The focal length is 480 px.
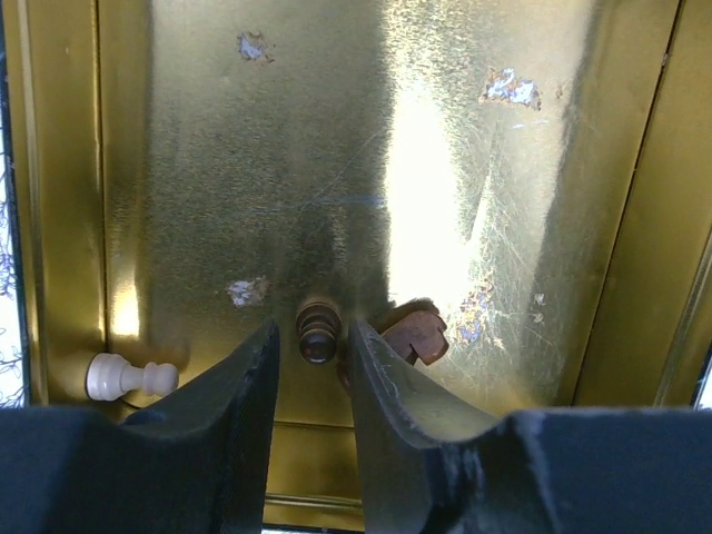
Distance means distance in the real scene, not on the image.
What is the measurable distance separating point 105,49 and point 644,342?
0.595ft

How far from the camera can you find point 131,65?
0.459 feet

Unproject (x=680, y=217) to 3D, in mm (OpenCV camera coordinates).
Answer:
(88, -13, 137)

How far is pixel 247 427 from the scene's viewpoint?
0.082 metres

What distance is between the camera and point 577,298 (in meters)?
0.170

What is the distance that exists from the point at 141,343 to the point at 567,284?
149 mm

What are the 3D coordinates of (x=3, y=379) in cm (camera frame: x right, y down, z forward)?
(-13.2, 4.2, 16.8)

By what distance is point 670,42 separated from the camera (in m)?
0.149

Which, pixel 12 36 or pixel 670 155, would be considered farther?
pixel 670 155

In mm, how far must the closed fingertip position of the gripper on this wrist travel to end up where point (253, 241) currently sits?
36

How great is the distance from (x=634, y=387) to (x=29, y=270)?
0.168 metres

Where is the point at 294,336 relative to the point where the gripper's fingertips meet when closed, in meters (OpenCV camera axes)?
(-0.009, 0.004, 0.018)

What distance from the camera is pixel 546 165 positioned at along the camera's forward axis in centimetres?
15.7

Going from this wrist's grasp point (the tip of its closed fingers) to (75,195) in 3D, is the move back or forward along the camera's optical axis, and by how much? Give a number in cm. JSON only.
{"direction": "back", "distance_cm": 1.9}

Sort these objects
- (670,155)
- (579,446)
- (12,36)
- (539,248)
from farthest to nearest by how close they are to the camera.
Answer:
(539,248)
(670,155)
(12,36)
(579,446)

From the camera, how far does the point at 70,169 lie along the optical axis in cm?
12.6

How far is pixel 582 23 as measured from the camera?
14.7 cm

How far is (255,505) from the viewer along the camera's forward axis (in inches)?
3.56

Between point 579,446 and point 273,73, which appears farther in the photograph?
point 273,73

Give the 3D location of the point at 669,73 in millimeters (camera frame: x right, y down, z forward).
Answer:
(92, -57, 149)

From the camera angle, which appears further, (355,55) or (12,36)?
(355,55)

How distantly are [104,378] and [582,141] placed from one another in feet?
0.561

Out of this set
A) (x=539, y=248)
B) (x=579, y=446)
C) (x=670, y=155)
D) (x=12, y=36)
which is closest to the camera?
(x=579, y=446)

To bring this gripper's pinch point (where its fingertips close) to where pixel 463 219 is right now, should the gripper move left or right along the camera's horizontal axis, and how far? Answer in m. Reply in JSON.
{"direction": "right", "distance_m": 0.048}

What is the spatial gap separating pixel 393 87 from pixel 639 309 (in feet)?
0.326

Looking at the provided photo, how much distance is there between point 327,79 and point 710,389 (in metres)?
0.179

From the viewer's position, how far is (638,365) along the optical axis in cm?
14.8
